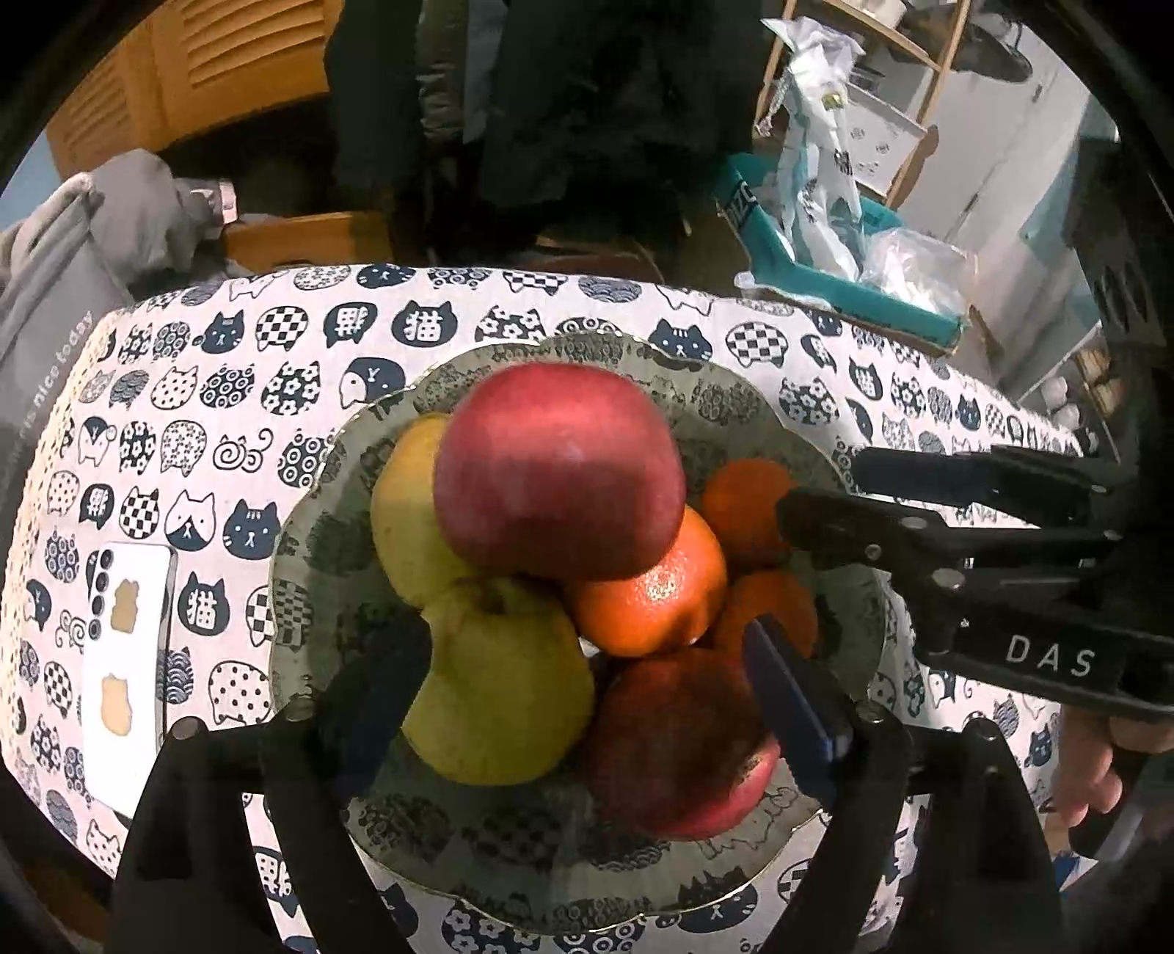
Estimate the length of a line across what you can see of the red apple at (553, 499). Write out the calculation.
True size ≈ 5.5 cm
Opposite edges: (553, 362), (553, 581)
Size in pixels = 581 − 362 = 219 px
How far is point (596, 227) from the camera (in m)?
0.64
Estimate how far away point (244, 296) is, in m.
0.22
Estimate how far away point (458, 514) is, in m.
0.11
